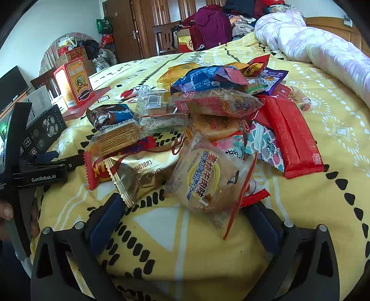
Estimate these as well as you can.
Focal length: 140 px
Relative to the camera, is pixel column 285, row 147 nearer than the wooden chair near column 164, row 39? Yes or no?
Yes
Relative to the camera, is pixel column 194, row 87 nearer than pixel column 151, row 252? Yes or no?
No
Relative to the camera, is pixel column 215, row 152 nearer than pixel column 119, row 55? Yes or no?
Yes
Relative to the camera, is pixel column 224, row 110 nearer than pixel column 198, row 227? Yes or no?
No
